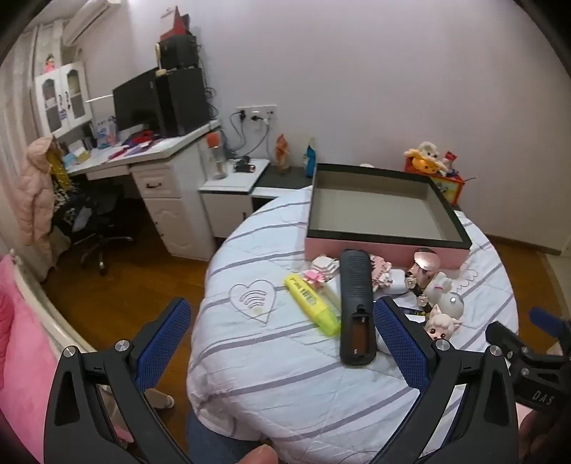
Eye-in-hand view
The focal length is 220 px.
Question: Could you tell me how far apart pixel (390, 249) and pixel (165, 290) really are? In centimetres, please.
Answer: 126.3

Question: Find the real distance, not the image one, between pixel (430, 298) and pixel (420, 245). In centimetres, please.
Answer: 8.0

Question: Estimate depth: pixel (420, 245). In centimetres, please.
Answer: 27.7

